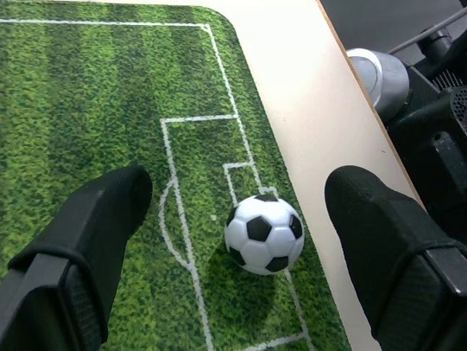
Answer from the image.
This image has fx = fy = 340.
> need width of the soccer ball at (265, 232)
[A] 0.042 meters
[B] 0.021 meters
B
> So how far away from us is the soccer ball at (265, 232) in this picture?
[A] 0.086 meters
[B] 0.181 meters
A
